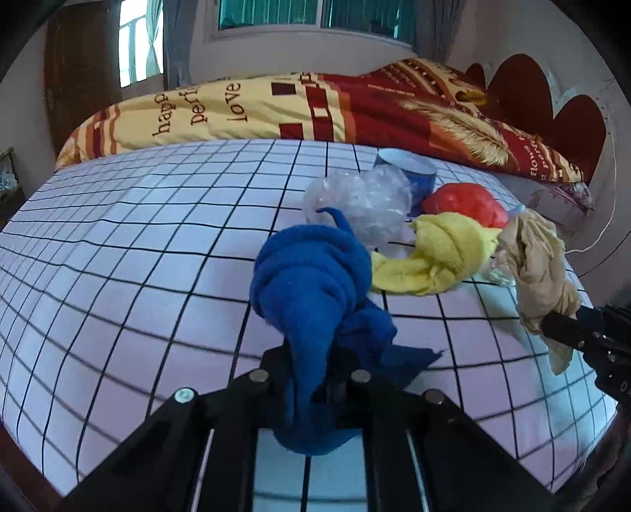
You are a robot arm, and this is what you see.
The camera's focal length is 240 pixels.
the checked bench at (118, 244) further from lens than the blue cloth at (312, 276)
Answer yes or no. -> Yes.
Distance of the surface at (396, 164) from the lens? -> Approximately 21.3 cm.
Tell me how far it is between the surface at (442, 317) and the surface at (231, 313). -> Approximately 14.7 cm.
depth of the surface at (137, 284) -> Approximately 15.6 cm.
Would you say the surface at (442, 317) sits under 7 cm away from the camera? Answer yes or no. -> No.
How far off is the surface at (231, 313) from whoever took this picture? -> Approximately 14.9 cm.
